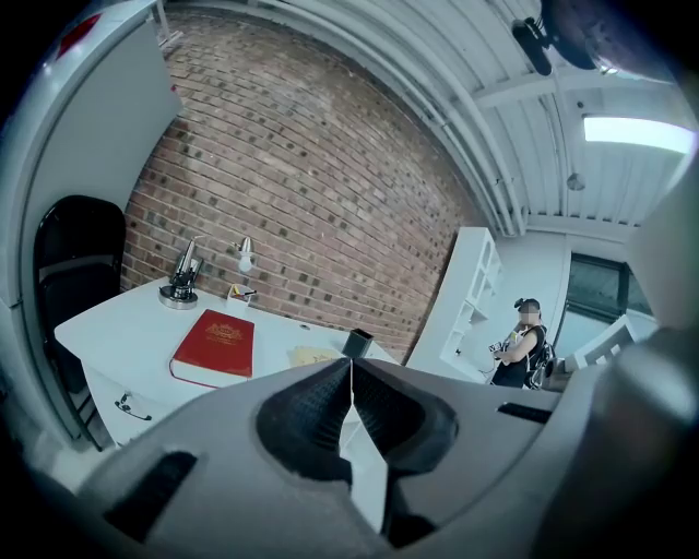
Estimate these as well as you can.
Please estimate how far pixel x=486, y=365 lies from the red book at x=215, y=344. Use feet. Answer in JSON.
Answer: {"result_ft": 7.6}
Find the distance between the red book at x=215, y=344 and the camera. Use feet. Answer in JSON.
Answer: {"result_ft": 1.0}
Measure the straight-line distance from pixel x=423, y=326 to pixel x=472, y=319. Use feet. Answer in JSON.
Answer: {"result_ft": 3.0}
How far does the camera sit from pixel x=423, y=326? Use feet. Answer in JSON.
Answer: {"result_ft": 4.7}
